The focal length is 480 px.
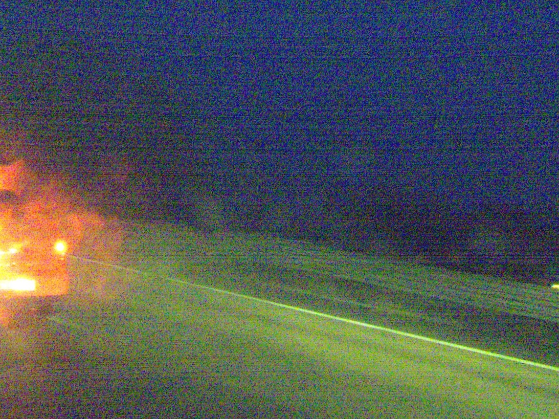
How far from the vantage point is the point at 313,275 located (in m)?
14.3

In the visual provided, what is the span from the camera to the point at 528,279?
411 inches

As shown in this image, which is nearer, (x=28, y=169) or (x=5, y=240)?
(x=5, y=240)

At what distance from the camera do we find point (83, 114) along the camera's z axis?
4207cm

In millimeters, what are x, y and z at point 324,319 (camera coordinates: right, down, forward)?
(946, 2197, 9776)

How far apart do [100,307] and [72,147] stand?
3342cm

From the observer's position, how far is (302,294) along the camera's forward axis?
13.7 m

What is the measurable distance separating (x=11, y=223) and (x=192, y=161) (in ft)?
140

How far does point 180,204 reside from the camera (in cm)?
5061

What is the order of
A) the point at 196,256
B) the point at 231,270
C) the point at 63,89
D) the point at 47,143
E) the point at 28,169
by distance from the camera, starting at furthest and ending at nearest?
the point at 47,143 > the point at 63,89 > the point at 28,169 > the point at 196,256 > the point at 231,270

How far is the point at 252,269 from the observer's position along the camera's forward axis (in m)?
17.3

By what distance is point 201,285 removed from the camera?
1265 cm

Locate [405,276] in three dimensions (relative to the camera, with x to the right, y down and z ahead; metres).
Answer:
(3.32, 1.68, 12.28)

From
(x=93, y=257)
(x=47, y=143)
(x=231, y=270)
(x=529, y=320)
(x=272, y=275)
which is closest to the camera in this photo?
(x=93, y=257)

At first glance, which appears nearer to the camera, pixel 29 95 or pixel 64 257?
pixel 64 257

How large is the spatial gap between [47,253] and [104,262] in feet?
2.14

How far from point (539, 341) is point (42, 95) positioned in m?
33.8

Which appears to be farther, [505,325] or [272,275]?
[272,275]

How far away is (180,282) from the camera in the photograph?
12966 millimetres

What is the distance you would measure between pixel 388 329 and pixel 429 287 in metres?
3.22

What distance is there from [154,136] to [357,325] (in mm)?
38311

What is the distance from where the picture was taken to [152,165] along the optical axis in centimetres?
3873

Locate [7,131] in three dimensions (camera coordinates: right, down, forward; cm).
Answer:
(-1735, -474, 3364)
